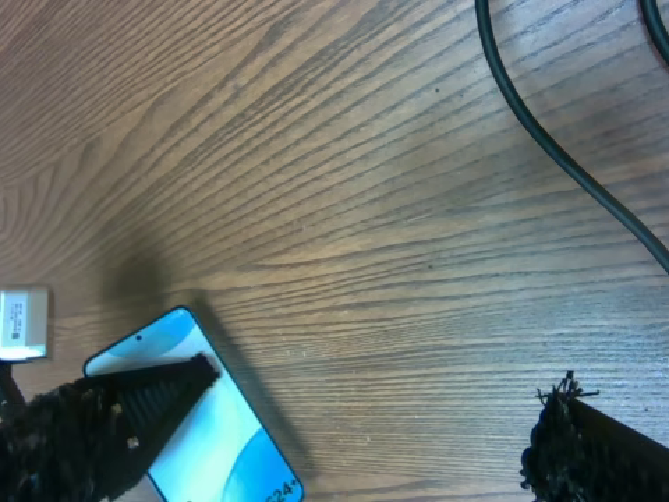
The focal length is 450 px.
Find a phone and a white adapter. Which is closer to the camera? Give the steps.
Phone: at (222, 465), depth ≈ 28.5 cm
White adapter: at (21, 304), depth ≈ 24.3 cm
Compare the depths: 24.3 < 28.5
Answer: white adapter
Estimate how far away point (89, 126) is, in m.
0.322
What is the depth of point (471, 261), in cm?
22.6
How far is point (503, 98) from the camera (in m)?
0.196
